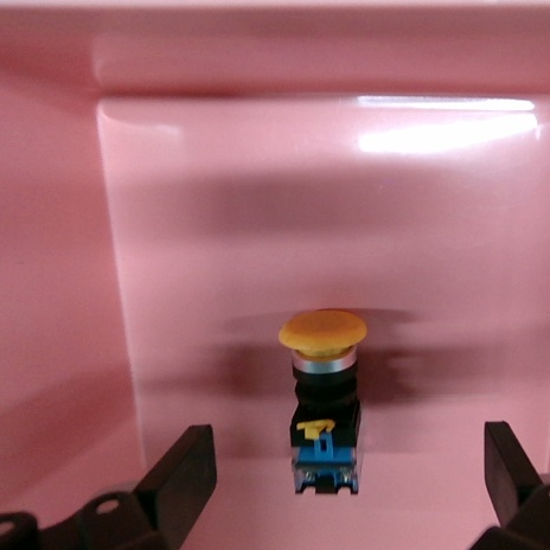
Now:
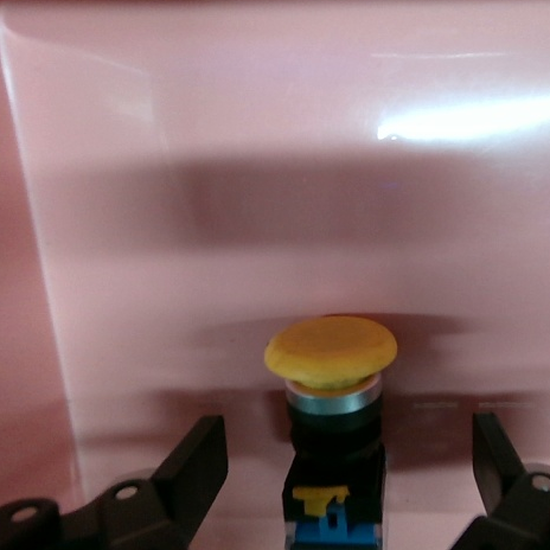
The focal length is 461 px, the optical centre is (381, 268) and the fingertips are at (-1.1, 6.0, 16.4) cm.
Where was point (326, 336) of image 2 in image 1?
[319, 322]
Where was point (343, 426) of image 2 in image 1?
[330, 382]
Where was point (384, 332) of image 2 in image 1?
[358, 320]
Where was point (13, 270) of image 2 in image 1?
[94, 256]
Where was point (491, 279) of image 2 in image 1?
[434, 275]
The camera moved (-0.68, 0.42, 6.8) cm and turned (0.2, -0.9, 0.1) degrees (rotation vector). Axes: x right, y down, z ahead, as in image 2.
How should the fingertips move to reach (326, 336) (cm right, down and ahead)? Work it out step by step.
Match in image 1: (319, 322)
Lens distortion: small
With the camera's turn undone = (319, 322) rotated by (-0.2, 0.9, -0.1) degrees = (326, 324)
Shift in y = 324 − 336 = -12 px
Pixels from centre = 324 − 268 = 56 px
Depth = (focal length × move down − pixels from centre × move ahead) ÷ shift = (461 × 0.42 − 56 × 6.8) ÷ (-12) = (193.62 − 380.8) ÷ (-12) = -187.18 ÷ (-12) = 15.6 cm
Right of the camera = (x − centre x) × depth ÷ focal length = (326 − 381) × 15.6 ÷ 461 = -1.9 cm
Down from the camera = (y − centre y) × depth ÷ focal length = (336 − 268) × 15.6 ÷ 461 = 2.3 cm
From the fingertips = (right, down, depth) − fingertips = (-1.9, 2.3, 15.6) − (-1.1, 6.0, 16.4) = (-0.8, -3.7, -0.8) cm
Between the fingers? no
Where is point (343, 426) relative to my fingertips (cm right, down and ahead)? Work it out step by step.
Match in image 1: (330, 382)
Lens distortion: small
With the camera's turn undone = (330, 382) rotated by (-0.2, 0.9, -0.1) degrees = (337, 384)
Shift in y = 384 − 426 = -42 px
Pixels from centre = 384 − 268 = 116 px
Depth = (focal length × move down − pixels from centre × move ahead) ÷ shift = (461 × 0.42 − 116 × 6.8) ÷ (-42) = (193.62 − 788.8) ÷ (-42) = -595.18 ÷ (-42) = 14.2 cm
Right of the camera = (x − centre x) × depth ÷ focal length = (343 − 381) × 14.2 ÷ 461 = -1.2 cm
Down from the camera = (y − centre y) × depth ÷ focal length = (426 − 268) × 14.2 ÷ 461 = 4.9 cm
From the fingertips = (right, down, depth) − fingertips = (-1.2, 4.9, 14.2) − (-1.1, 6.0, 16.4) = (-0.1, -1.1, -2.2) cm
Between the fingers? maybe
